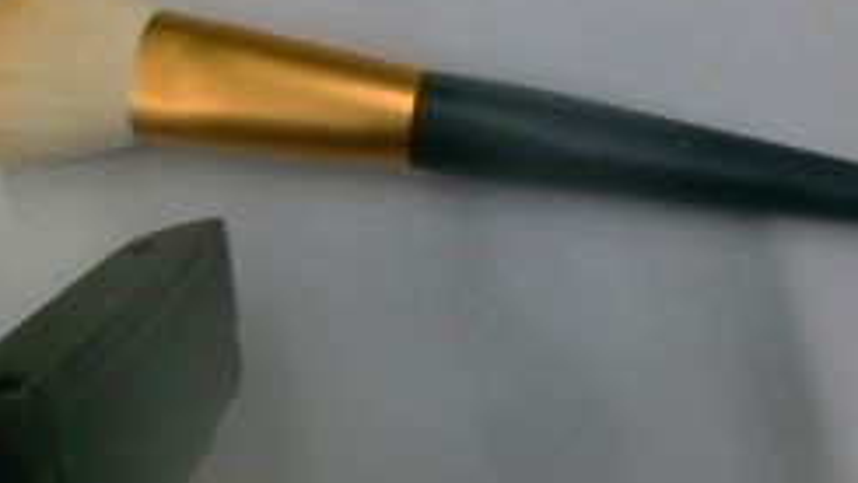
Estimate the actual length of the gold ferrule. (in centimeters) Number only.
4.5
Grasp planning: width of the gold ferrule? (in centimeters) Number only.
1.9
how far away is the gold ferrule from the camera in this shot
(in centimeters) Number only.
12.4
